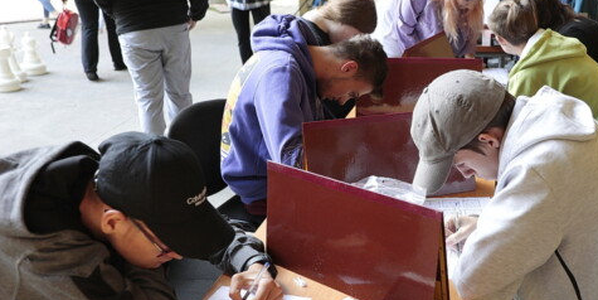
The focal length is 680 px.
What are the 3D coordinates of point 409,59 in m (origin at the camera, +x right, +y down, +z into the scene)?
(0.44, -0.36, 2.71)

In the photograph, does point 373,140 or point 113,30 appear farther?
point 113,30

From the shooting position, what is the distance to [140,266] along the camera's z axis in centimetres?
152

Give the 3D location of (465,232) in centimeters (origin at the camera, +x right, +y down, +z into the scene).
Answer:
(44, 22, 178)

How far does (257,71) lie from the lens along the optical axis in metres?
2.31

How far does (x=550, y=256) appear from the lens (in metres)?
1.42

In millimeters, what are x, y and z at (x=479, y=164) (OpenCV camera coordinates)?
(448, 36, 1667)

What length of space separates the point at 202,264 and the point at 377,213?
83cm

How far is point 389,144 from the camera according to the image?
216 centimetres

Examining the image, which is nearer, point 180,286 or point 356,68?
point 180,286

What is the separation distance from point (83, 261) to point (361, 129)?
1.00m

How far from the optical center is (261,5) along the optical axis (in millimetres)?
6480

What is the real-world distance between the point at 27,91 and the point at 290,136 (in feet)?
17.3

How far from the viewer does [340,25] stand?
2764 mm

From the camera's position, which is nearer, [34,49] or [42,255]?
[42,255]

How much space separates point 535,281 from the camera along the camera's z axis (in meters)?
1.48

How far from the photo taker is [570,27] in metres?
3.31

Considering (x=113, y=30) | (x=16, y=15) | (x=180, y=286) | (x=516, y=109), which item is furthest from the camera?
(x=16, y=15)

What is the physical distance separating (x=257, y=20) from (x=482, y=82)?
17.4 feet

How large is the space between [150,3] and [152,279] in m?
3.21

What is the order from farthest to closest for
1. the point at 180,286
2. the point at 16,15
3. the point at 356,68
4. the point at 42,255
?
the point at 16,15
the point at 356,68
the point at 180,286
the point at 42,255

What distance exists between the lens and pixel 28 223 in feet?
4.32

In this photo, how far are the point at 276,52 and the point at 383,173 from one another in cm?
55
